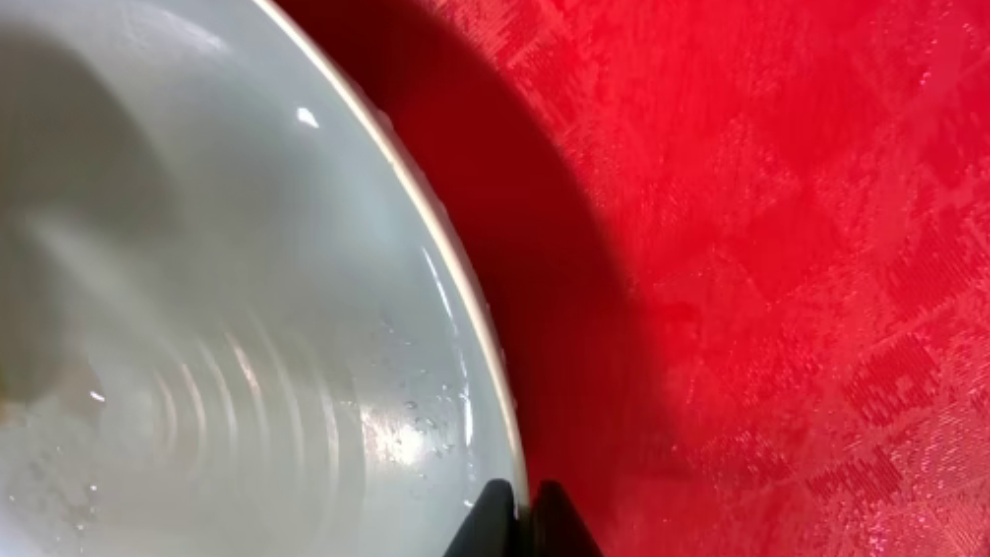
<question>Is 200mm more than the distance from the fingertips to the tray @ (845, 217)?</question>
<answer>Yes.</answer>
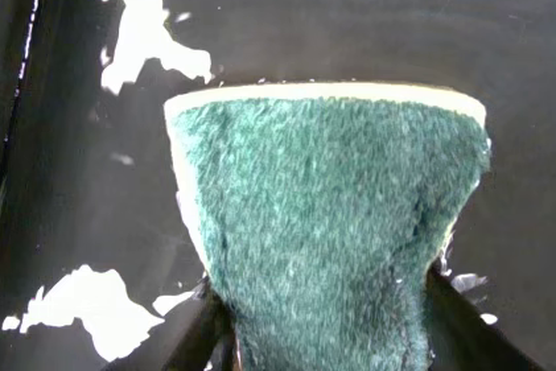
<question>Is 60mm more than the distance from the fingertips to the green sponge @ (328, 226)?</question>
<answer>Yes.</answer>
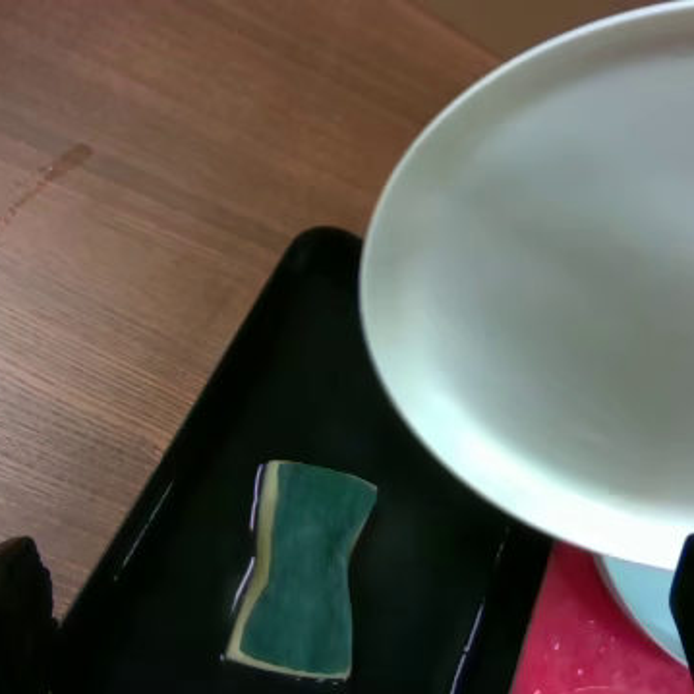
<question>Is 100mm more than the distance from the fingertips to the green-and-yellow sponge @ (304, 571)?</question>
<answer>No.</answer>
